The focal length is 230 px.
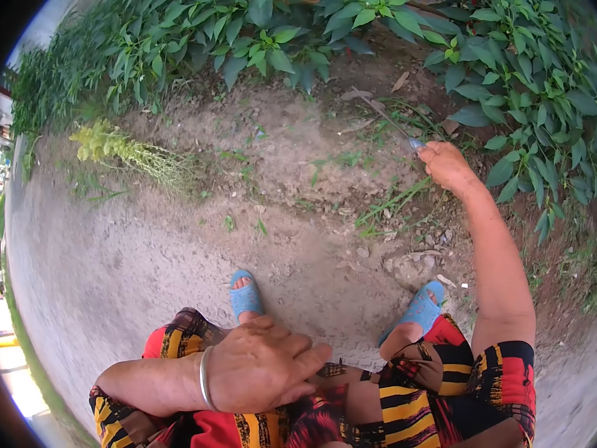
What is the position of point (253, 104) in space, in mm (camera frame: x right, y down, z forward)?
(-116, -295, 512)

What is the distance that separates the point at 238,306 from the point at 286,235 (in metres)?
0.238

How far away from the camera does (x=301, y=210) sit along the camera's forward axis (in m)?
0.586

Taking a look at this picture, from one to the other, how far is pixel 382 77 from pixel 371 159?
26.9 centimetres

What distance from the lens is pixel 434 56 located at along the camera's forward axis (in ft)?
0.811

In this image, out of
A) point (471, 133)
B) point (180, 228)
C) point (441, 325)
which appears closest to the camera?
point (441, 325)

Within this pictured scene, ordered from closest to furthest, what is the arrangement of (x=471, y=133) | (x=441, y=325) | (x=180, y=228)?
(x=441, y=325) → (x=471, y=133) → (x=180, y=228)

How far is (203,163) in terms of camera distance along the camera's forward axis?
573mm

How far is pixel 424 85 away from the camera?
1.542 ft

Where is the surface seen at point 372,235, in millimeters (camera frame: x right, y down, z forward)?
(182, 28, 545)

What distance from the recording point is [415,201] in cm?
49.0

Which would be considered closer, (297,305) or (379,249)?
(379,249)

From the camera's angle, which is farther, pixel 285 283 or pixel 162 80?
pixel 285 283

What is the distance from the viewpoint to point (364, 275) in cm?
56.1

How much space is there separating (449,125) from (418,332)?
20.11 inches

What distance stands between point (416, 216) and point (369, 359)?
429mm

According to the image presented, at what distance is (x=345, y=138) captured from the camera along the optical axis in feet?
1.588

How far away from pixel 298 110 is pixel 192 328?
1.620 ft

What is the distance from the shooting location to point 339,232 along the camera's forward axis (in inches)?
22.34

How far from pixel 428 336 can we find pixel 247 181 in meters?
0.542

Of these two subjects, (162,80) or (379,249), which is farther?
(379,249)

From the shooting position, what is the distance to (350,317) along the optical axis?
0.578m

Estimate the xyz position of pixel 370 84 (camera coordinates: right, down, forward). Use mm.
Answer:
(179, -366, 497)
